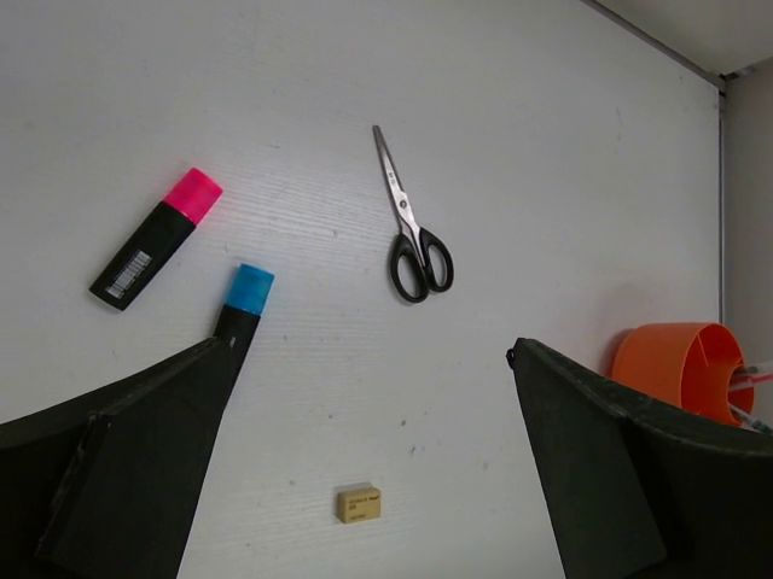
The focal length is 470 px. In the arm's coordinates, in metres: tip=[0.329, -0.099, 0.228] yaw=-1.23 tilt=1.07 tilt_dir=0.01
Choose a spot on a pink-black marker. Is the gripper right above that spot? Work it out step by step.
Pink-black marker: pixel (158, 239)
Spot straight below the gripper: (224, 341)
Error right in the picture ≈ -0.046 m
Error up in the picture ≈ 0.066 m
Picture right, in the arm's axes = (cos(yaw), sin(yaw)) = (cos(-1.23), sin(-1.23)) = (0.334, -0.942)
Picture up, in the arm's axes = (-sin(yaw), cos(yaw)) = (0.942, 0.334)
Move = error right × picture right + error up × picture up = -0.046 × (0.334, -0.942) + 0.066 × (0.942, 0.334) = (0.047, 0.065) m
Target = tip + move = (0.329, -0.099) + (0.047, 0.065) = (0.376, -0.034) m
Distance to move = √(0.047² + 0.065²) = 0.080 m
Lined up (within 0.02 m)? 0.080 ≥ 0.02, so no
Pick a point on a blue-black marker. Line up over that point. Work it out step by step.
Blue-black marker: pixel (242, 308)
Spot straight below the gripper: (224, 341)
Error right in the picture ≈ 0.008 m
Error up in the picture ≈ 0.024 m
Picture right, in the arm's axes = (cos(yaw), sin(yaw)) = (cos(-1.23), sin(-1.23)) = (0.334, -0.942)
Picture up, in the arm's axes = (-sin(yaw), cos(yaw)) = (0.942, 0.334)
Move = error right × picture right + error up × picture up = 0.008 × (0.334, -0.942) + 0.024 × (0.942, 0.334) = (0.025, 0.000) m
Target = tip + move = (0.329, -0.099) + (0.025, 0.000) = (0.354, -0.099) m
Distance to move = √(0.025² + 0.000²) = 0.025 m
Lined up before the move (within 0.02 m)? 0.025 ≥ 0.02, so no
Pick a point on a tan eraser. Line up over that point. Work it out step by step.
Tan eraser: pixel (359, 503)
Spot straight below the gripper: (224, 341)
Error right in the picture ≈ 0.106 m
Error up in the picture ≈ -0.129 m
Picture right, in the arm's axes = (cos(yaw), sin(yaw)) = (cos(-1.23), sin(-1.23)) = (0.334, -0.942)
Picture up, in the arm's axes = (-sin(yaw), cos(yaw)) = (0.942, 0.334)
Move = error right × picture right + error up × picture up = 0.106 × (0.334, -0.942) + (-0.129) × (0.942, 0.334) = (-0.086, -0.143) m
Target = tip + move = (0.329, -0.099) + (-0.086, -0.143) = (0.243, -0.242) m
Distance to move = √((-0.086)² + (-0.143)²) = 0.167 m
Lined up before the move (within 0.02 m)? 0.167 ≥ 0.02, so no
